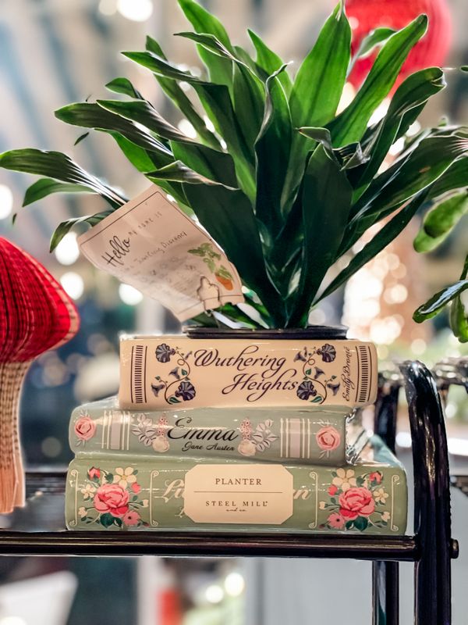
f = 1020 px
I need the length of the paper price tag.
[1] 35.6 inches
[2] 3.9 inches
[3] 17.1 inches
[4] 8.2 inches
[2] 3.9 inches
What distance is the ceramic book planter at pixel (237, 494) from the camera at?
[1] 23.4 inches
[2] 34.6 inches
[1] 23.4 inches
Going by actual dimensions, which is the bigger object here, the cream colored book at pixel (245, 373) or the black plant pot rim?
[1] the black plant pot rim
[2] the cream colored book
[2] the cream colored book
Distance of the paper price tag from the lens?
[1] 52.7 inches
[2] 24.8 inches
[2] 24.8 inches
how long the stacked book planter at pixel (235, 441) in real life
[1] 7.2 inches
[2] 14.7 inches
[1] 7.2 inches
